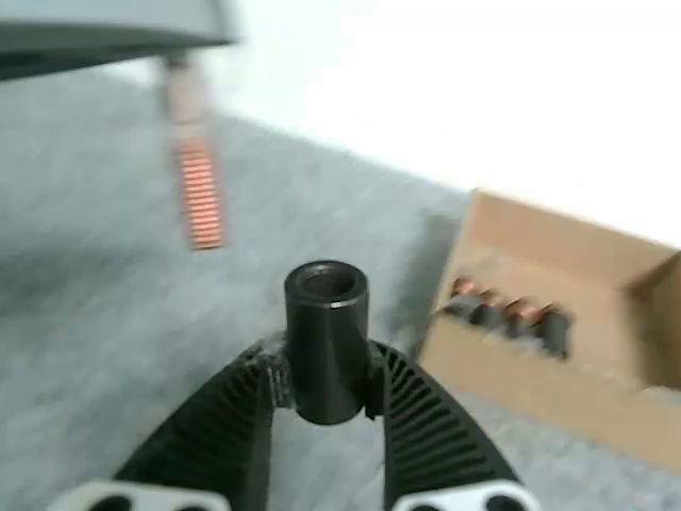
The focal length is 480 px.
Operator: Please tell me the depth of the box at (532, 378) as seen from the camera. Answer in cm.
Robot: Its depth is about 23 centimetres.
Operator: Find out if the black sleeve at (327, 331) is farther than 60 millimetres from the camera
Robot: yes
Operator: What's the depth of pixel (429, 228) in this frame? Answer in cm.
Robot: About 38 centimetres.
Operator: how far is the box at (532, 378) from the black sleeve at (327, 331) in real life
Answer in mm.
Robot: Approximately 167 millimetres.
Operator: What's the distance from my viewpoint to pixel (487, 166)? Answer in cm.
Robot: 45 centimetres.
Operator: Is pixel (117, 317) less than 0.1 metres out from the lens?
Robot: no
